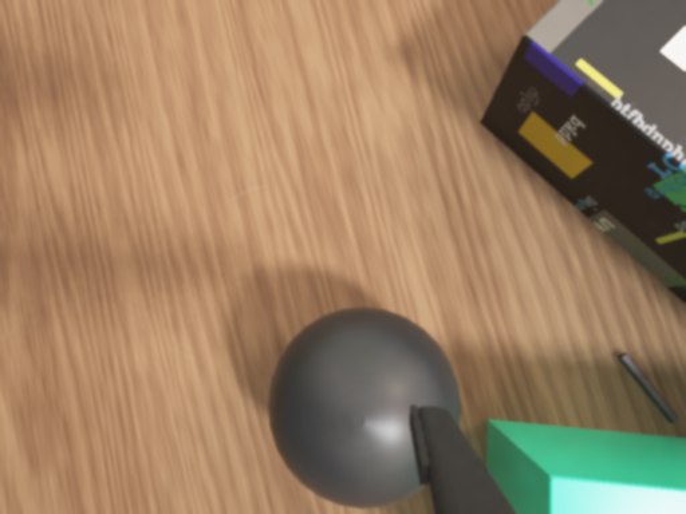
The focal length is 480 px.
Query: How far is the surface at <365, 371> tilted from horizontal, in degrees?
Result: 23°
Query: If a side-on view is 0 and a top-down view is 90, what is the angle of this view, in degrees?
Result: 81°
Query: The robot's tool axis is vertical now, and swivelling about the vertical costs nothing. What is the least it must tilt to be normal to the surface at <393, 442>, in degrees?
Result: 22°
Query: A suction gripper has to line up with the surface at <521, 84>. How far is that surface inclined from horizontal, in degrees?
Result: 90°
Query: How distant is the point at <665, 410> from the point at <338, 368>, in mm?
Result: 139 mm
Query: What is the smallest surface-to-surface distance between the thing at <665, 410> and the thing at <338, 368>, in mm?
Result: 74 mm
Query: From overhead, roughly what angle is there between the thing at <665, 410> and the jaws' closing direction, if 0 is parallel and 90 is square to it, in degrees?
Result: 54°
